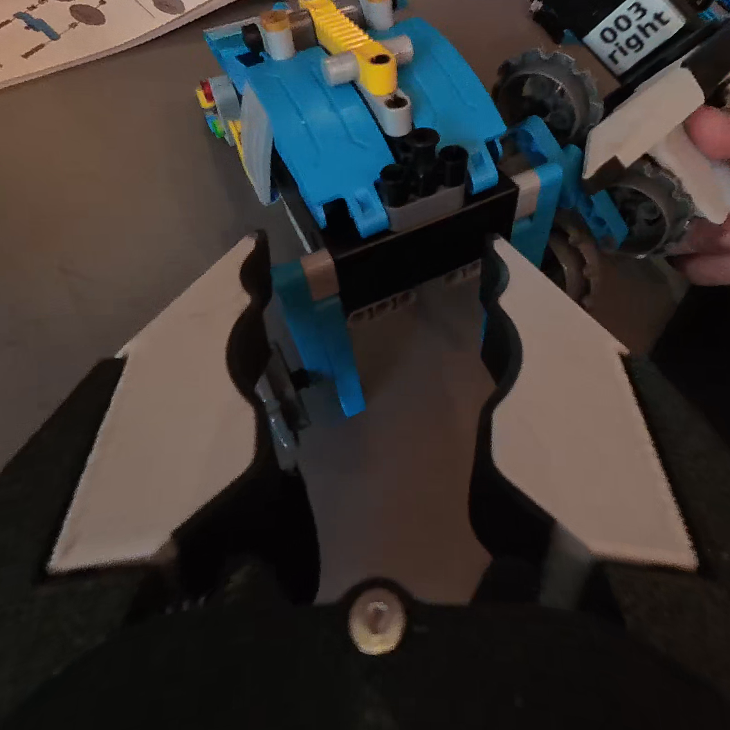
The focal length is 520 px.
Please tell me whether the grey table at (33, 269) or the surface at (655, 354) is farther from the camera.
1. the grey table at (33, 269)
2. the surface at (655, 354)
2
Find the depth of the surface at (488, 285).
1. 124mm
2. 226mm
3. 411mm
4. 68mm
1
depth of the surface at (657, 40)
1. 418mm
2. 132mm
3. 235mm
3
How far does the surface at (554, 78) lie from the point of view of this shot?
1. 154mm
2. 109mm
1
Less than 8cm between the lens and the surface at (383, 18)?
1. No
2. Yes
1
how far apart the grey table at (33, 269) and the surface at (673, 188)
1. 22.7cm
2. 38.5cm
1
